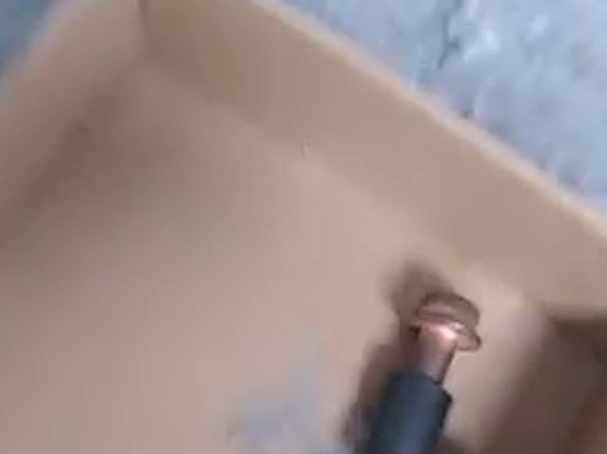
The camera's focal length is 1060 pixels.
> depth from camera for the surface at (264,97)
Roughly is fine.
Around 28 cm.
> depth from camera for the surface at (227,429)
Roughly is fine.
Around 27 cm.
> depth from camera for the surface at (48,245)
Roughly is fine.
Around 28 cm.
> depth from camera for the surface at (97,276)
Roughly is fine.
Around 28 cm.
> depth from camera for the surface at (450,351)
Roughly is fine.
Around 27 cm.
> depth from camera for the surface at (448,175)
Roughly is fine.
Around 26 cm.
